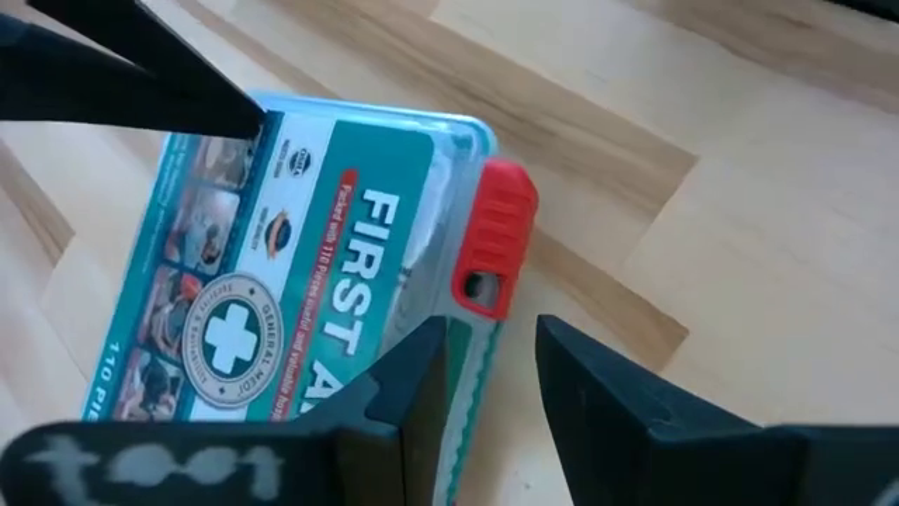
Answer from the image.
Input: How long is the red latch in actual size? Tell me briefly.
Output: The maximum extent of the red latch is roughly 3.8 centimetres.
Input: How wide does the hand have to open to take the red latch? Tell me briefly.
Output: The width of the red latch is 1.6 centimetres.
